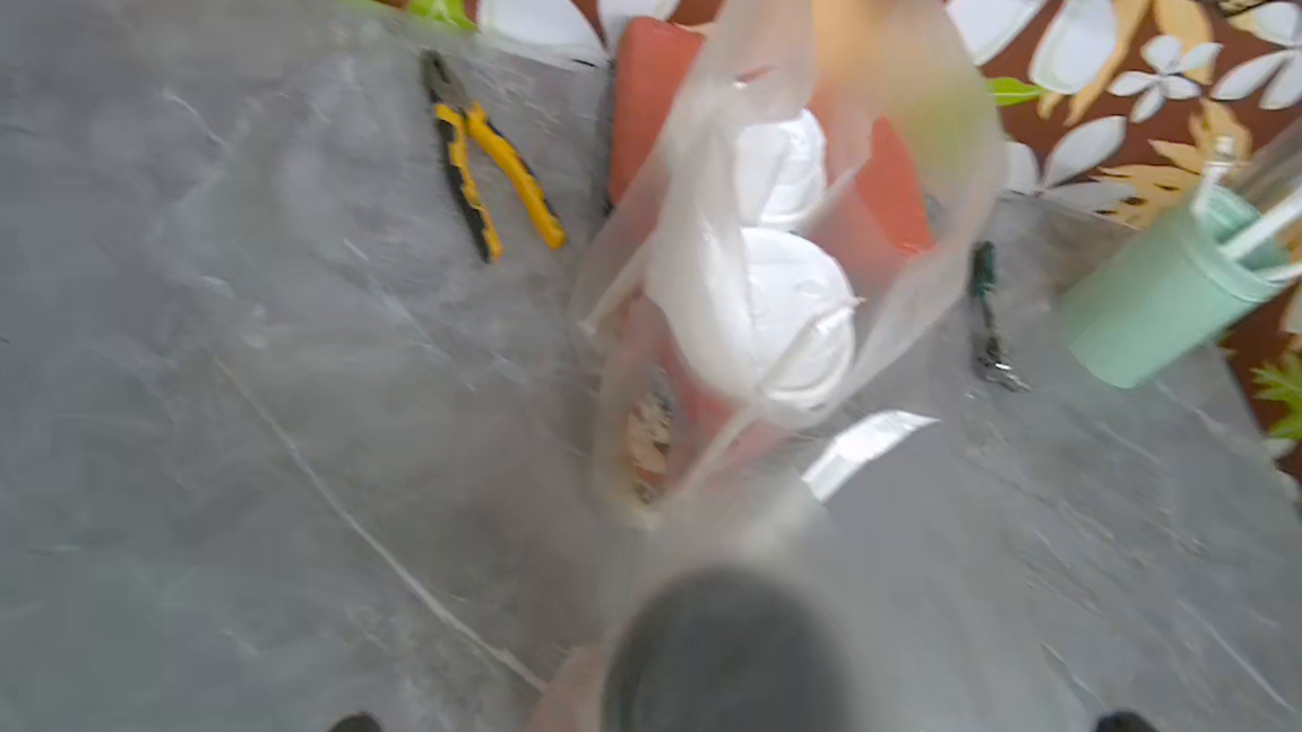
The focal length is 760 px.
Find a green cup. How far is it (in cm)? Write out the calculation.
Position in the image: (1161, 299)
Edge pixels: (1136, 239), (1206, 340)
Size in pixels = sqrt((1206 - 1136)^2 + (340 - 239)^2) = 123 px
True size: about 10.1 cm
Distance = focal length * true size / size in pixels = 760 * 10.1 / 123 = 62.4 cm
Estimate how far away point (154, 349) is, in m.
0.391
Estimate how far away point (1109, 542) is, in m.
0.606
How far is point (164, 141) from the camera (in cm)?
45.3
